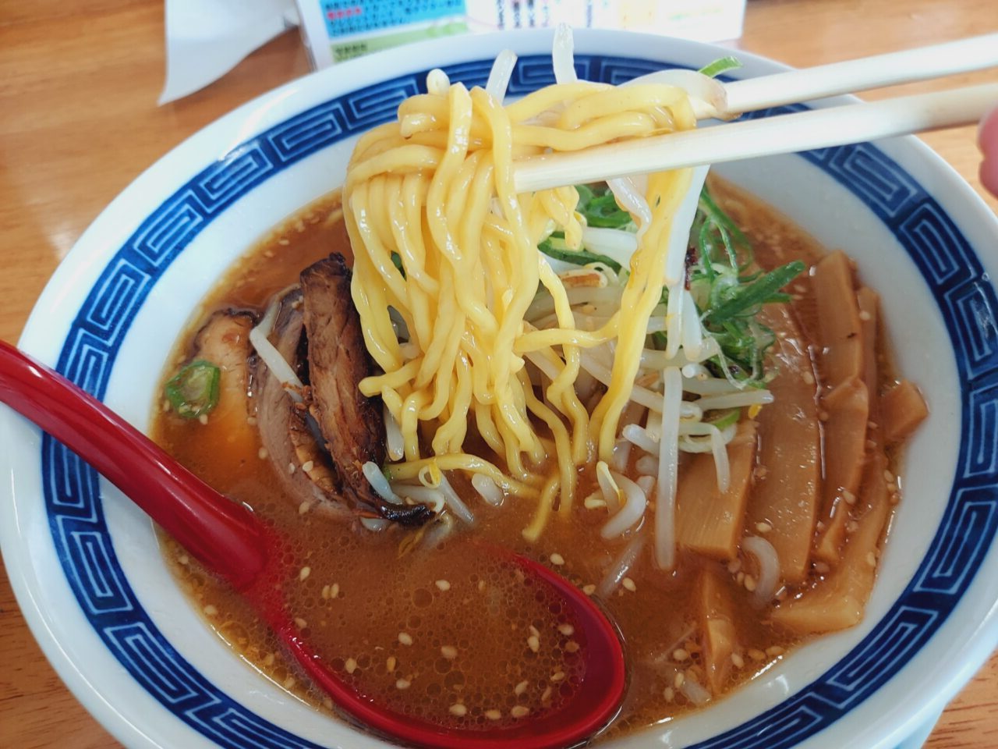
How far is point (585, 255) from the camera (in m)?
0.183
